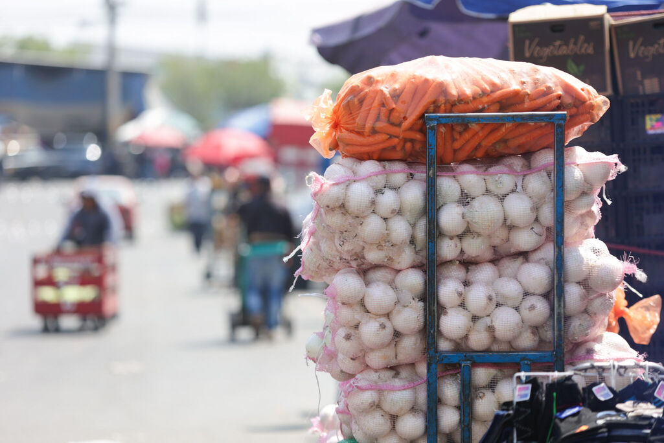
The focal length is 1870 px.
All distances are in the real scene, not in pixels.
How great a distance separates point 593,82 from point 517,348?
9.26ft

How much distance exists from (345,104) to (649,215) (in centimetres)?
264

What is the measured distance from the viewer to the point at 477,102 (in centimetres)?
755

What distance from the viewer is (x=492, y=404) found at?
7492 mm

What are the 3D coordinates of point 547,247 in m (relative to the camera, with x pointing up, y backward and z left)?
(-0.11, -7.75, -0.90)

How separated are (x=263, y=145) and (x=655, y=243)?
37940mm

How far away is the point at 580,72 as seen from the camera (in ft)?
33.2

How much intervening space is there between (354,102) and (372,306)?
852mm

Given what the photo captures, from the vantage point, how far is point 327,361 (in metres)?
8.37

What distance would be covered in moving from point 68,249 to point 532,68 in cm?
1951

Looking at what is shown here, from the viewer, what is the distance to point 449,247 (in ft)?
24.9

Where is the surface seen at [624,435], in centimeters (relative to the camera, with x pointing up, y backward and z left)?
(-75, -655, -102)

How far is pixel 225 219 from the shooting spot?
3808 cm

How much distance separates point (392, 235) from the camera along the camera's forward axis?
758 centimetres

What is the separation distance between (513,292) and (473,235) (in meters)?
0.28

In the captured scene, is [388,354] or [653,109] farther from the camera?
[653,109]

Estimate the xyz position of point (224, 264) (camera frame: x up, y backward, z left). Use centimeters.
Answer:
(-103, -4464, 257)

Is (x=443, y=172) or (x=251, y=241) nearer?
(x=443, y=172)

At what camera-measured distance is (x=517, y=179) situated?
25.1 ft

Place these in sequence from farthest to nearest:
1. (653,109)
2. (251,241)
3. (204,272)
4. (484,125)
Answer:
1. (204,272)
2. (251,241)
3. (653,109)
4. (484,125)

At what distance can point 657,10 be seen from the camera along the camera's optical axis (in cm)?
1041

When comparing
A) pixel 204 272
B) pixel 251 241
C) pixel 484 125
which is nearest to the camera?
pixel 484 125

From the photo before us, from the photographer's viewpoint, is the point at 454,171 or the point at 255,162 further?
the point at 255,162
